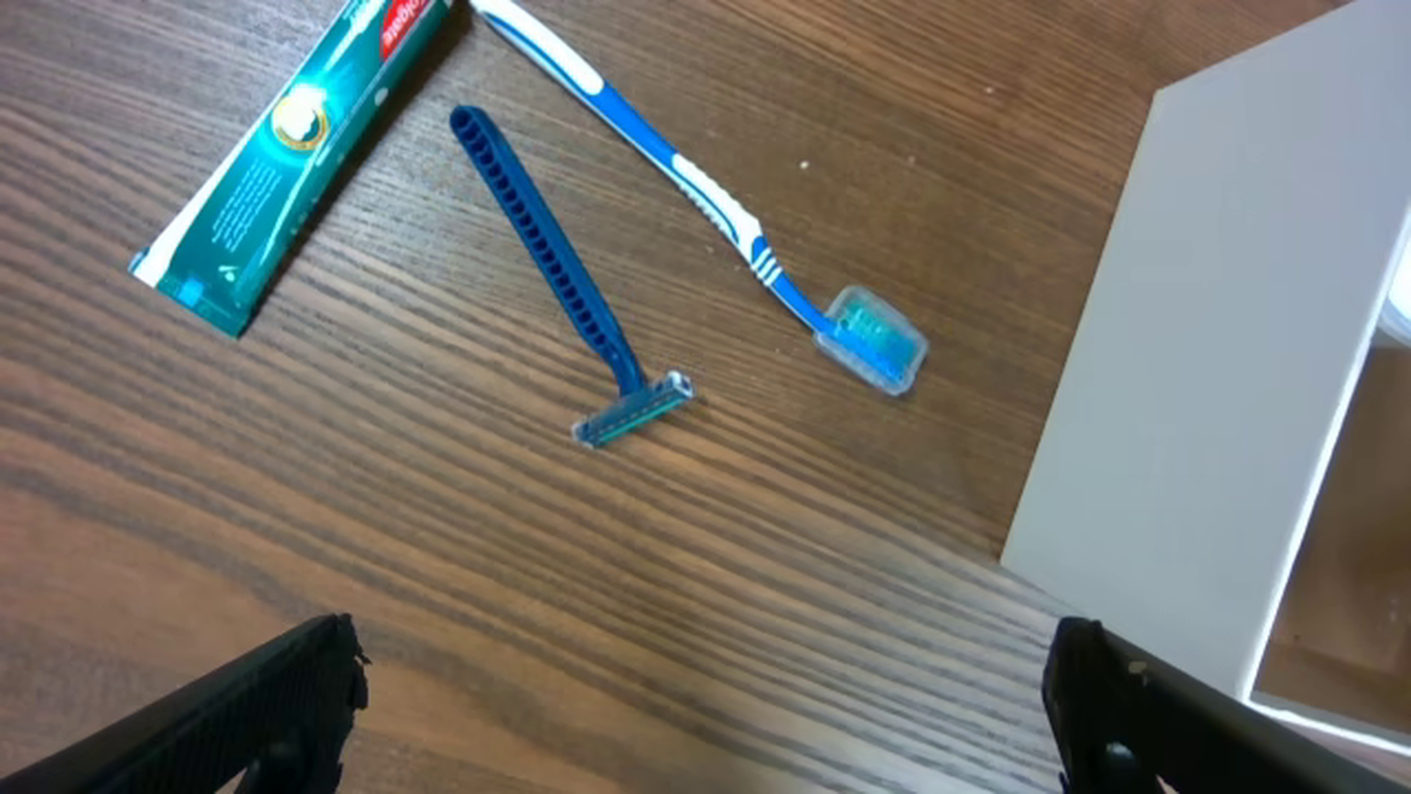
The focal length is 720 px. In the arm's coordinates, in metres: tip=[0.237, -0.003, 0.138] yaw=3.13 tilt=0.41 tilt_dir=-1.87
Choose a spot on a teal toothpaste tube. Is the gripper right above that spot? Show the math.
Teal toothpaste tube: at (298, 153)
Where the gripper would land: (650, 468)
Offset right in the image: about -0.105 m
Offset up in the image: about 0.098 m
Image right, in the arm's axes = (cos(yaw), sin(yaw)) = (cos(3.13), sin(3.13)) = (-1.000, 0.012)
Image up, in the arm's axes = (-sin(yaw), cos(yaw)) = (-0.012, -1.000)
Move = offset right * image right + offset up * image up = -0.105 * (-1.000, 0.012) + 0.098 * (-0.012, -1.000) = (0.104, -0.099) m
New position = tip + move = (0.237, -0.003) + (0.104, -0.099) = (0.341, -0.102) m
Length of the move = sqrt(0.104^2 + (-0.099)^2) = 0.144 m
Lined up (within 0.02 m)? 0.144 >= 0.02, so no
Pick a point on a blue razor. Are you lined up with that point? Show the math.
Blue razor: at (561, 279)
Where the gripper would land: (650, 468)
Offset right in the image: about -0.029 m
Offset up in the image: about 0.063 m
Image right, in the arm's axes = (cos(yaw), sin(yaw)) = (cos(3.13), sin(3.13)) = (-1.000, 0.012)
Image up, in the arm's axes = (-sin(yaw), cos(yaw)) = (-0.012, -1.000)
Move = offset right * image right + offset up * image up = -0.029 * (-1.000, 0.012) + 0.063 * (-0.012, -1.000) = (0.028, -0.063) m
New position = tip + move = (0.237, -0.003) + (0.028, -0.063) = (0.265, -0.066) m
Length of the move = sqrt(0.028^2 + (-0.063)^2) = 0.069 m
Lined up (within 0.02 m)? 0.069 >= 0.02, so no
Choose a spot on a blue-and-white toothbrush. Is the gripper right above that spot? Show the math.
Blue-and-white toothbrush: at (706, 199)
Where the gripper would land: (650, 468)
Offset right in the image: about 0.017 m
Offset up in the image: about 0.089 m
Image right, in the arm's axes = (cos(yaw), sin(yaw)) = (cos(3.13), sin(3.13)) = (-1.000, 0.012)
Image up, in the arm's axes = (-sin(yaw), cos(yaw)) = (-0.012, -1.000)
Move = offset right * image right + offset up * image up = 0.017 * (-1.000, 0.012) + 0.089 * (-0.012, -1.000) = (-0.018, -0.089) m
New position = tip + move = (0.237, -0.003) + (-0.018, -0.089) = (0.219, -0.092) m
Length of the move = sqrt((-0.018)^2 + (-0.089)^2) = 0.091 m
Lined up (within 0.02 m)? 0.091 >= 0.02, so no
